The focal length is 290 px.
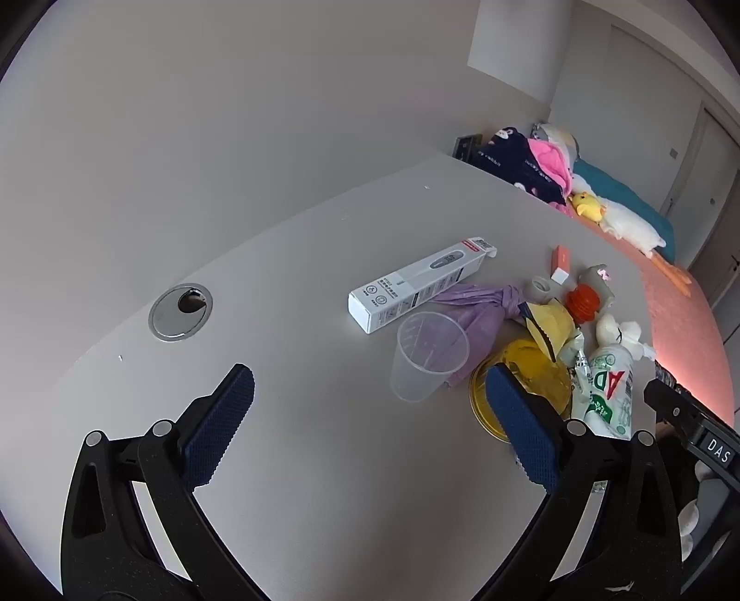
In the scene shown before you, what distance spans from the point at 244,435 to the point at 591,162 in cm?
326.5

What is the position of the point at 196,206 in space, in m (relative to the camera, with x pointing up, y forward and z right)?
(0.078, 0.208, -0.153)

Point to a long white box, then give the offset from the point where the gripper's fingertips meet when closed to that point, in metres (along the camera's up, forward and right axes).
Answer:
(416, 288), offset (0.040, 0.093, 0.035)

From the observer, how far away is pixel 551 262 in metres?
0.33

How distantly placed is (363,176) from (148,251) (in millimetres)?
298

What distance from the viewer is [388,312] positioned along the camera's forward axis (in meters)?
0.22

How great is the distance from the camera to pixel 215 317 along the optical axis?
21.1cm

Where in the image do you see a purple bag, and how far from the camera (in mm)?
(471, 309), 240 mm

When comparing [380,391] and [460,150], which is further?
[460,150]

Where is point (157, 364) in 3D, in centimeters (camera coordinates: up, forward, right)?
(-5.4, 17.2, -16.7)

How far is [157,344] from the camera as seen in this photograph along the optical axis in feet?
0.60

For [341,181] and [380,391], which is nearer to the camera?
[380,391]

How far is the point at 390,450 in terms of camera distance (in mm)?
161

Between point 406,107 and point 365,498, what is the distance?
0.47 meters

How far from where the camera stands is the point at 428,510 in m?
0.14

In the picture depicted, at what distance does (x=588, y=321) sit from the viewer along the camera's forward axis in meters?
0.26

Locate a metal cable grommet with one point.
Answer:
(181, 312)

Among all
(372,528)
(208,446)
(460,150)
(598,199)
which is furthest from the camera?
(598,199)

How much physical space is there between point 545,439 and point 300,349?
0.17 m

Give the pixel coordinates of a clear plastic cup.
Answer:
(427,356)

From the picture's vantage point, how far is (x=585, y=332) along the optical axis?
0.25 m
